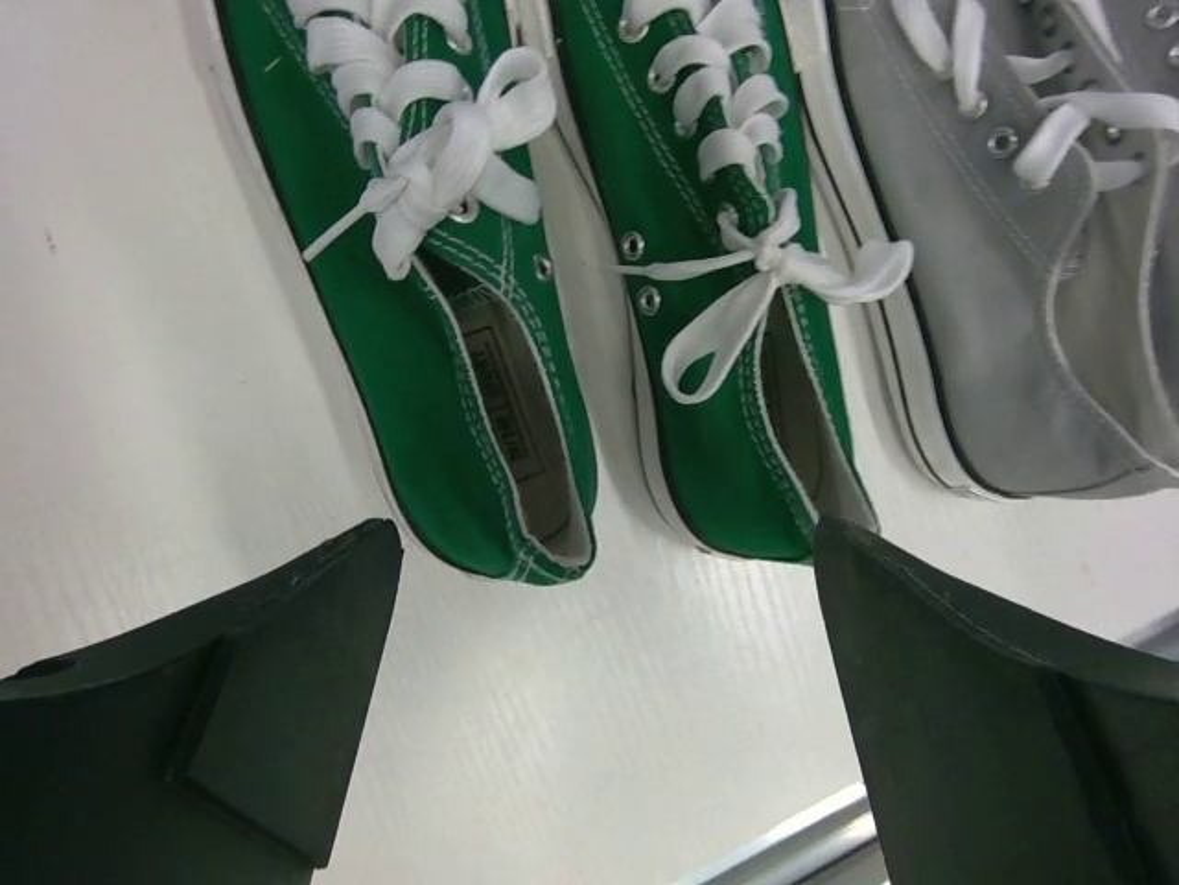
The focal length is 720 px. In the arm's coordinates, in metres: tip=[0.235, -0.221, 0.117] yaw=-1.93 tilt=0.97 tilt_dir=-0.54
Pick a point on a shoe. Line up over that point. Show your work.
Shoe: pixel (395, 111)
Going straight down, the gripper lands at: (570, 529)
Gap right in the picture ≈ -0.044 m
Gap up in the picture ≈ 0.101 m
Picture right, in the arm's axes = (cos(yaw), sin(yaw)) = (cos(-1.93), sin(-1.93)) = (-0.352, -0.936)
Picture up, in the arm's axes = (-sin(yaw), cos(yaw)) = (0.936, -0.352)
Move = gap right × picture right + gap up × picture up = -0.044 × (-0.352, -0.936) + 0.101 × (0.936, -0.352) = (0.110, 0.006) m
Target = tip + move = (0.235, -0.221) + (0.110, 0.006) = (0.345, -0.215) m
Distance to move = √(0.110² + 0.006²) = 0.110 m
Already lined up (within 0.02 m)? 0.110 ≥ 0.02, so no
